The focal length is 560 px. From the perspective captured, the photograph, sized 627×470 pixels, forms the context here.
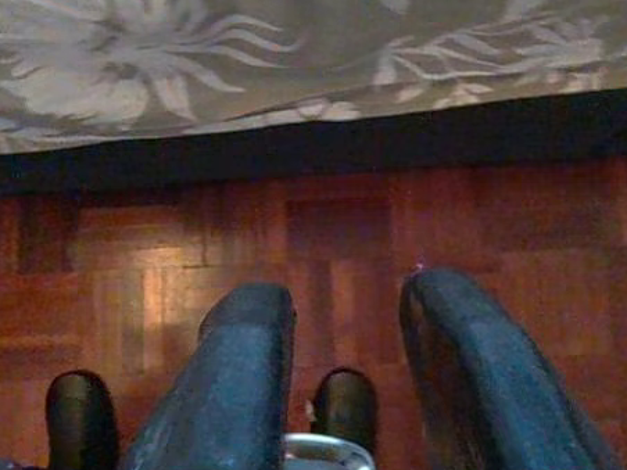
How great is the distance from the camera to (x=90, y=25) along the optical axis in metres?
0.390

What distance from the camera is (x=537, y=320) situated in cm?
67.8

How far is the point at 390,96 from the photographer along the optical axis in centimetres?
48.9

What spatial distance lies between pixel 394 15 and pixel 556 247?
415 millimetres

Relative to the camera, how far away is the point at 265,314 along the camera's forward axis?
0.256ft

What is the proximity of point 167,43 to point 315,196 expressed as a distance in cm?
32.2

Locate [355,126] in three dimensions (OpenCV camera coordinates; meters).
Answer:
(0.042, -0.107, 0.555)

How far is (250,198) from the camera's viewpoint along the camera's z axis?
70.5cm

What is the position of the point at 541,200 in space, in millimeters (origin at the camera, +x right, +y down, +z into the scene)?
(288, -44, 689)

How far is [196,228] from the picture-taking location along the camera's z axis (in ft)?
2.313

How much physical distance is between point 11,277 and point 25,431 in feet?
0.633

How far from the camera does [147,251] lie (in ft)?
2.318

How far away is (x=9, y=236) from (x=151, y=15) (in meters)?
0.463

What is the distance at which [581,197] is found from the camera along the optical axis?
2.253 ft

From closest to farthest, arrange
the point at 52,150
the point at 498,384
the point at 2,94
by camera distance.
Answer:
the point at 498,384
the point at 2,94
the point at 52,150

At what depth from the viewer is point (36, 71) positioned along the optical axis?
43.8 cm

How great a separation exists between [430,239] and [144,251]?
35.8 cm

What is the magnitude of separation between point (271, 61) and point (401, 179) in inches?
11.84

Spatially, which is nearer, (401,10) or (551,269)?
(401,10)

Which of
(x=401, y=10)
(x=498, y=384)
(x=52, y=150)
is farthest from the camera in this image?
(x=52, y=150)

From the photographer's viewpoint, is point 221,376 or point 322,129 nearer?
point 221,376

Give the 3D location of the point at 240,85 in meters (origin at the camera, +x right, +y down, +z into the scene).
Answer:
(-0.060, -0.123, 0.468)
